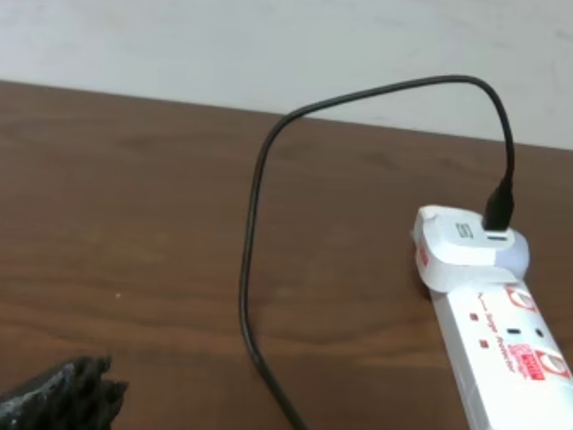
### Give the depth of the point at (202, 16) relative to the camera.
56.0 centimeters.

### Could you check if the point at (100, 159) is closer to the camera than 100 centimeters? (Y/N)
Y.

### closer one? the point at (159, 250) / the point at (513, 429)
The point at (513, 429).

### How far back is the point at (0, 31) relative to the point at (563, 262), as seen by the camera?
17.1 centimeters.

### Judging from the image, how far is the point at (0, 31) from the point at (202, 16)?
19.4 centimeters.

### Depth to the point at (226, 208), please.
44.3 centimeters.

